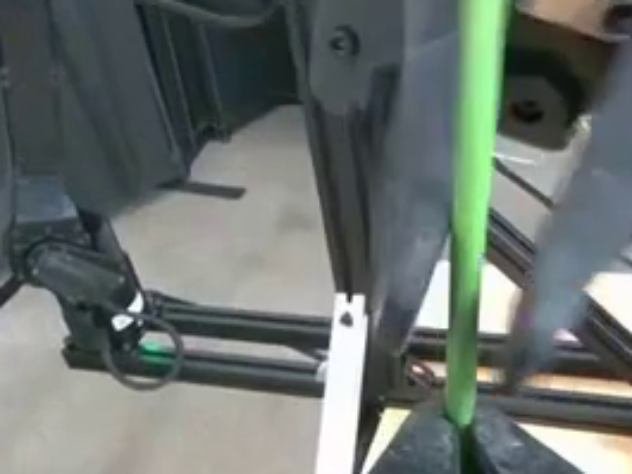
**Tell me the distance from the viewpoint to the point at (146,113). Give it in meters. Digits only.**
2.480

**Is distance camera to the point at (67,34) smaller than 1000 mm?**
no

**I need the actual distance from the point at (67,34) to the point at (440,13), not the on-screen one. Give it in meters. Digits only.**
2.276

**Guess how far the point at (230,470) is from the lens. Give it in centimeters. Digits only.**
161.6

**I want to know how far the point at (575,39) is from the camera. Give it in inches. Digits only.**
6.0

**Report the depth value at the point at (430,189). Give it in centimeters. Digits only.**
10.3

